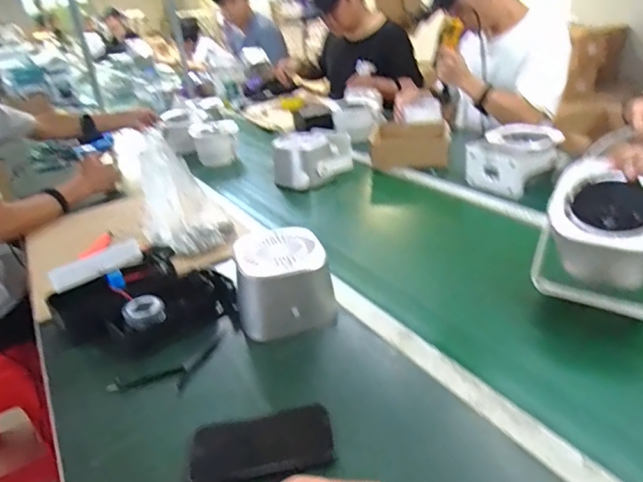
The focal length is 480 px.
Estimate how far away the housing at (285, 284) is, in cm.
72.1
